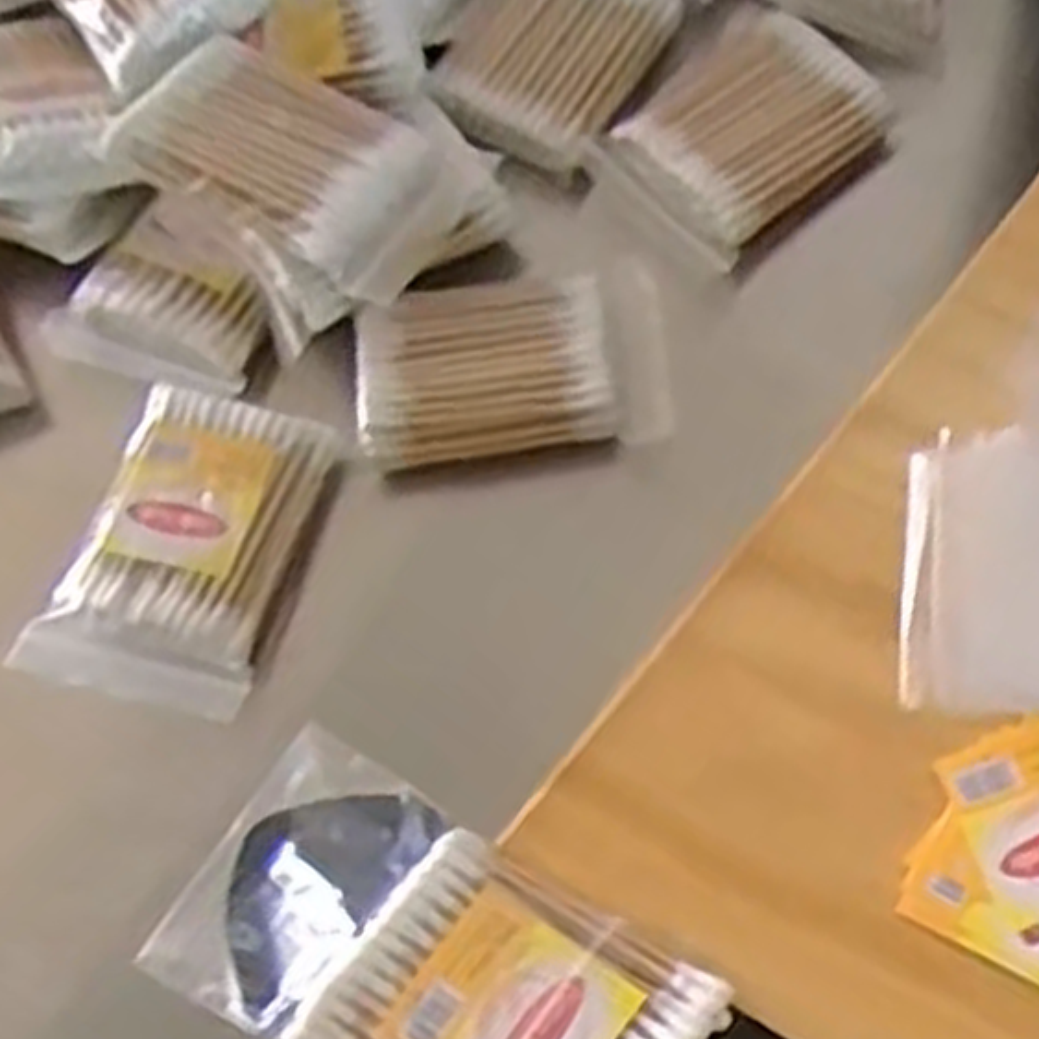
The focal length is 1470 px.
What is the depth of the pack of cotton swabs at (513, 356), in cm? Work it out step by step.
Endpoints: (354, 384), (667, 344)
True size: about 9.3 cm
Apparent size = sqrt((667 - 354)^2 + (384 - 344)^2) = 316 px
Depth = focal length * true size / apparent size = 1470 * 9.3 / 316 = 43.3 cm
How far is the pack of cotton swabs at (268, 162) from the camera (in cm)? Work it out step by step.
Endpoints: (154, 85), (439, 252)
True size: about 9.5 cm
Apparent size = sqrt((439 - 154)^2 + (252 - 85)^2) = 330 px
Depth = focal length * true size / apparent size = 1470 * 9.5 / 330 = 42.3 cm
